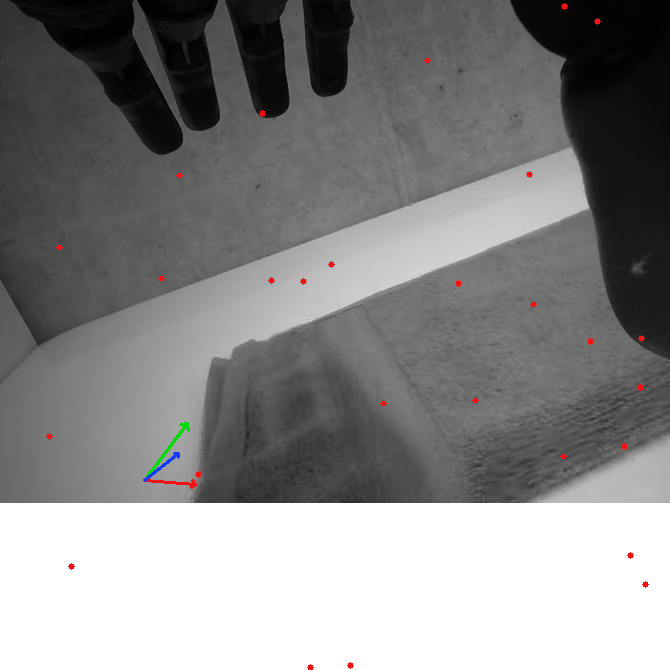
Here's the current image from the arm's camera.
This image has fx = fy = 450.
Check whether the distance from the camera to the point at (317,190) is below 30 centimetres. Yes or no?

No.

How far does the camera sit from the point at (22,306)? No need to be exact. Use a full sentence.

The z-distance from the camera to the point at (22,306) is 61 centimetres.

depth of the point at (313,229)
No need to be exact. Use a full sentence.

The camera sees the point at (313,229) at a depth of 68 centimetres.

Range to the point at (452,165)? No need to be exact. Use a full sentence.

Along the camera's viewing axis, the point at (452,165) is 71 centimetres out.

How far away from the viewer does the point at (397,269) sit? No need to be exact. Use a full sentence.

Looking through the camera, the point at (397,269) is about 45 centimetres away.

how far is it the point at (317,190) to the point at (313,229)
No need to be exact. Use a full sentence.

Going straight from the point at (317,190) to the point at (313,229) covers 6 centimetres.

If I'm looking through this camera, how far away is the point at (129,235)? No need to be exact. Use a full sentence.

The estimated depth of the point at (129,235) from the camera is 63 centimetres.

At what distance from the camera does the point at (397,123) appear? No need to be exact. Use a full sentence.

The z-distance from the camera to the point at (397,123) is 68 centimetres.

